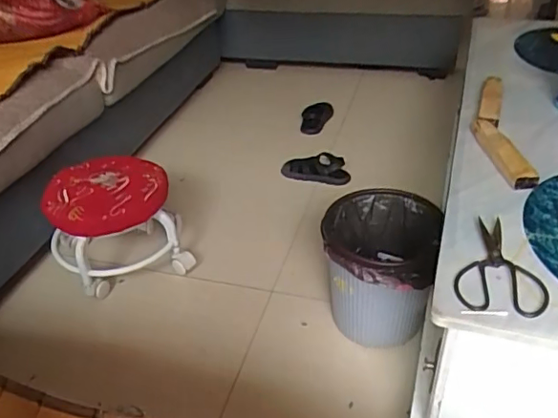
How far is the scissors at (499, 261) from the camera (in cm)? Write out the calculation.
Edge pixels: (478, 216), (478, 311)
True span across the view: about 13.3 cm
Span in the image = 311 - 216 = 95 px
Focal length: about 530 px
Depth = focal length * true span / span in the image = 530 * 13.3 / 95 = 74.2 cm
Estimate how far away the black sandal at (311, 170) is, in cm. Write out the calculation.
Edge pixels: (281, 167), (351, 177)
True span across the view: about 21.3 cm
Span in the image = sqrt((351 - 281)^2 + (177 - 167)^2) = 71 px
Depth = focal length * true span / span in the image = 530 * 21.3 / 71 = 159.0 cm
